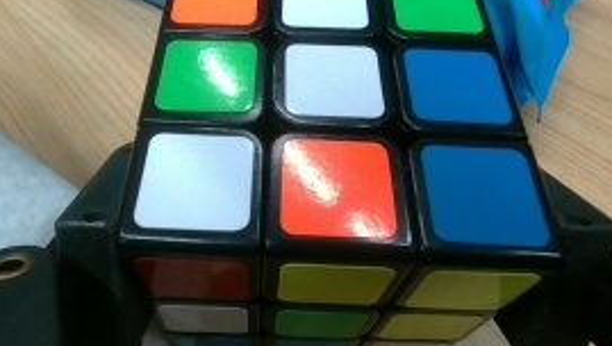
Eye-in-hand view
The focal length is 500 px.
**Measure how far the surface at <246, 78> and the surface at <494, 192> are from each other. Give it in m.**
0.034 m.

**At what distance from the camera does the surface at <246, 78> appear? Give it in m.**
0.067 m.

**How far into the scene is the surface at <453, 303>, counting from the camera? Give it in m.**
0.068 m.

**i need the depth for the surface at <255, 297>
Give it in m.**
0.066 m.

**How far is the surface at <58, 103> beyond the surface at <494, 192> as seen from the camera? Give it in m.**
0.140 m.

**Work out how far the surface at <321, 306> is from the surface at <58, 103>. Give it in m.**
0.177 m.

